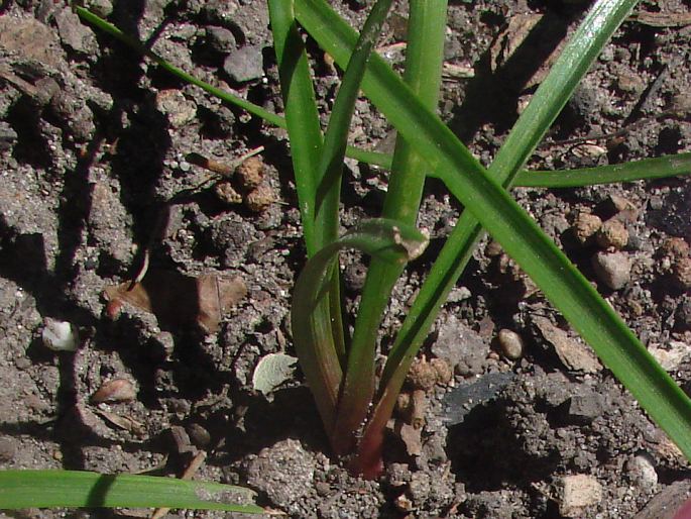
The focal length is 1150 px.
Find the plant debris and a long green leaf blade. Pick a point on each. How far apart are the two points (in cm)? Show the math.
Plant debris: pixel (176, 292), depth ~ 35.1 cm
Long green leaf blade: pixel (179, 71), depth ~ 33.6 cm
Gap in the image plane ~ 6.5 cm
Depth gap = 35.1 - 33.6 = 1.5 cm
Straight-line distance = sqrt(gap in the image plane**2 + depth gap**2) = sqrt(6.5**2 + 1.5**2) = 6.7 cm
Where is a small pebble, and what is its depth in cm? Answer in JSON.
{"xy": [115, 391], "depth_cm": 34.2}
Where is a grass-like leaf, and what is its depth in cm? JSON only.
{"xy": [317, 290], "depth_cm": 29.7}
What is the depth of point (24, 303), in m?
0.339
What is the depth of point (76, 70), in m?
0.354
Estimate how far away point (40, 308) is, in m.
0.340
